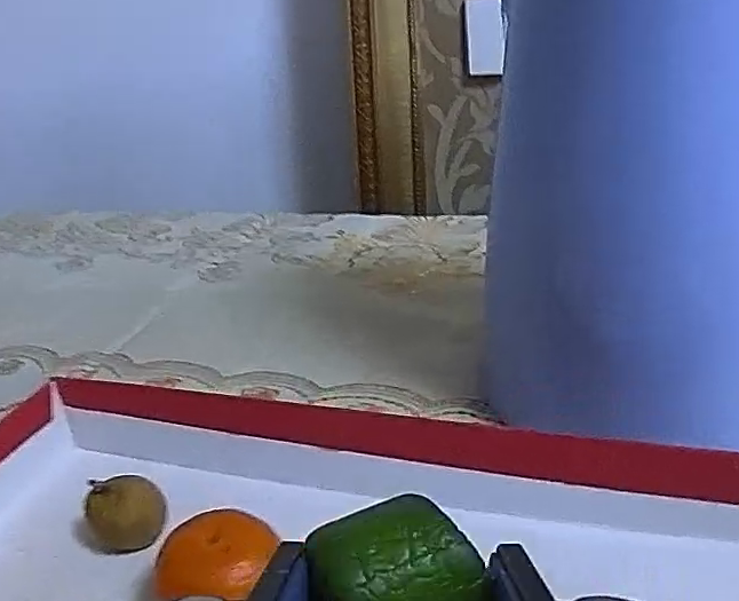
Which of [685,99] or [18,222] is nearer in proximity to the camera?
[685,99]

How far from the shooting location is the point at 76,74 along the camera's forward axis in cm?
103.9

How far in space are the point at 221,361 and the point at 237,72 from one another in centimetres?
68.9

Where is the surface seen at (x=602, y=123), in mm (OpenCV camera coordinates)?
(86, -67, 305)

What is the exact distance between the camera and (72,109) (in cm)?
105.5

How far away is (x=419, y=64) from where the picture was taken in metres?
0.95

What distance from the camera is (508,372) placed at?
0.37 m

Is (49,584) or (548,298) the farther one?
(548,298)

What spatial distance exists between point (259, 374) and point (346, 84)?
69.7 centimetres

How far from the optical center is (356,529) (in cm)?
13.5

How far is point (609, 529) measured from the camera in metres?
0.29

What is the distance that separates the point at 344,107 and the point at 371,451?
80.1cm

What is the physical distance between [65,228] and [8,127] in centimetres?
47.9

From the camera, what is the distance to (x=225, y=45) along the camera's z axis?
1.03 m

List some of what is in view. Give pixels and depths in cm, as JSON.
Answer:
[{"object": "blue electric kettle", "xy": [650, 167], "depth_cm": 30.1}]

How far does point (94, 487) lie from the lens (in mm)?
293

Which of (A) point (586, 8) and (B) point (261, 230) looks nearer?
(A) point (586, 8)

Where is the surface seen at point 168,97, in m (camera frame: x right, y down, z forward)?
(-0.256, -0.260, 1.052)
